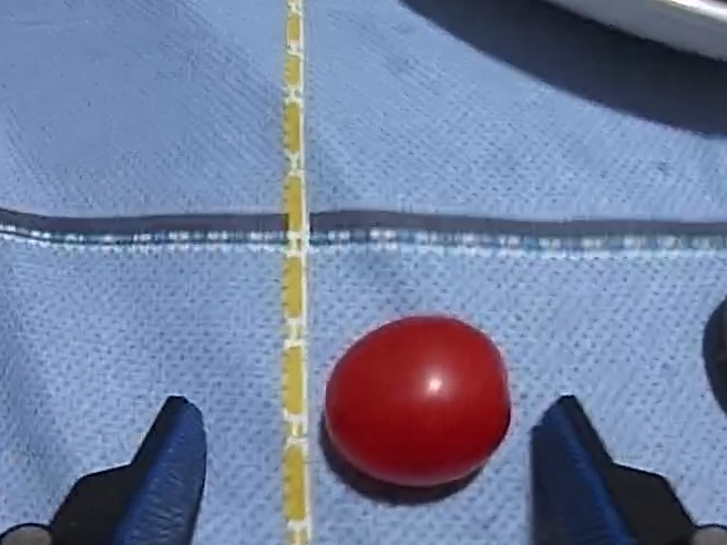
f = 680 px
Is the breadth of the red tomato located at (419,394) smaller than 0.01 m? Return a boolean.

false

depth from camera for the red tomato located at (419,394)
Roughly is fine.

approx. 4 in

